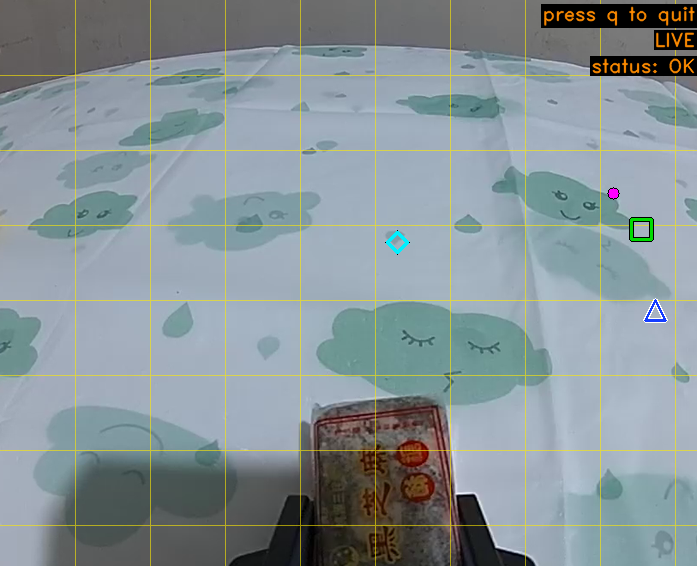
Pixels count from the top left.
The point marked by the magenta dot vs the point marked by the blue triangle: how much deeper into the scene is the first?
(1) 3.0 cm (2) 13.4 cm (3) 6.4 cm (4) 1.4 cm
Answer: (3)
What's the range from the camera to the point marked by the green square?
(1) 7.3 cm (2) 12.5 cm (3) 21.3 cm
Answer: (3)
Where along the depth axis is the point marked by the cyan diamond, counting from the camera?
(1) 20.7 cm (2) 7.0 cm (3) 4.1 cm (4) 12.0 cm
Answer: (1)
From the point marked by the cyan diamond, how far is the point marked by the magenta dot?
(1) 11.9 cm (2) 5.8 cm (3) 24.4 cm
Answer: (1)
